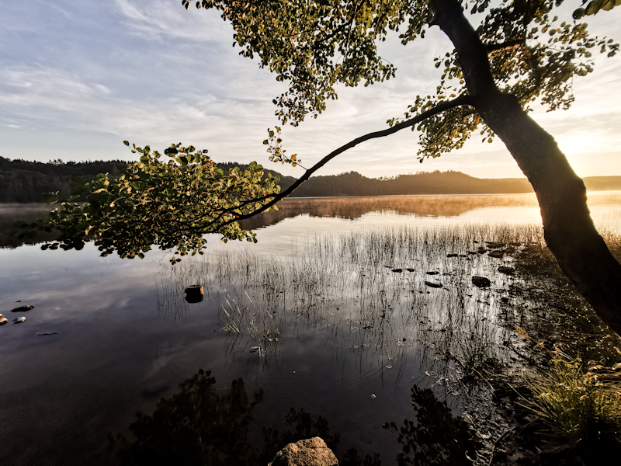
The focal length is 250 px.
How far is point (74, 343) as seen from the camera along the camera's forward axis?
7961 millimetres

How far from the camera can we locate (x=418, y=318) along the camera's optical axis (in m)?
8.58

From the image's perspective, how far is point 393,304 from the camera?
9836 millimetres

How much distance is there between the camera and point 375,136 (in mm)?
3303

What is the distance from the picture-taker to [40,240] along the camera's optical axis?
3014cm

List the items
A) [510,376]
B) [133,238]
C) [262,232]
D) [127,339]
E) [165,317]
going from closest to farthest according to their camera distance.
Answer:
[133,238] → [510,376] → [127,339] → [165,317] → [262,232]

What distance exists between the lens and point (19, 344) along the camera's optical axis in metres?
7.93

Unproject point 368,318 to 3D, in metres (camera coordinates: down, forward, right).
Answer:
(2.98, 8.70, 2.01)

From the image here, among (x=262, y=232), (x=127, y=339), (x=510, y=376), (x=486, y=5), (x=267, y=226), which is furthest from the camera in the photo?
(x=267, y=226)

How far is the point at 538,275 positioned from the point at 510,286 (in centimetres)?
287

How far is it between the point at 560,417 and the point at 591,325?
5734mm

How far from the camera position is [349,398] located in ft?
17.7

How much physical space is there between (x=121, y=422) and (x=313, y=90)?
820 centimetres

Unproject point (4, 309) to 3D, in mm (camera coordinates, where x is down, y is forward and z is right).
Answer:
(3266, 10703, -13080)

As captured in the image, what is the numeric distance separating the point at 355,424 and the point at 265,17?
8.55 meters

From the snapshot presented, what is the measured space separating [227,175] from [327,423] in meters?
5.09

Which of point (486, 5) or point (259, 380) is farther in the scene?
point (259, 380)

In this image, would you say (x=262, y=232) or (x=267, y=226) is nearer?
(x=262, y=232)

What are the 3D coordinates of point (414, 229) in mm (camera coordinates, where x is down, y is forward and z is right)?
(-378, 27141, 11224)

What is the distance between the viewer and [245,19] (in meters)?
5.40

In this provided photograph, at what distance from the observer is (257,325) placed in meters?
8.40

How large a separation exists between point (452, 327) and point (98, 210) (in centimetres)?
911
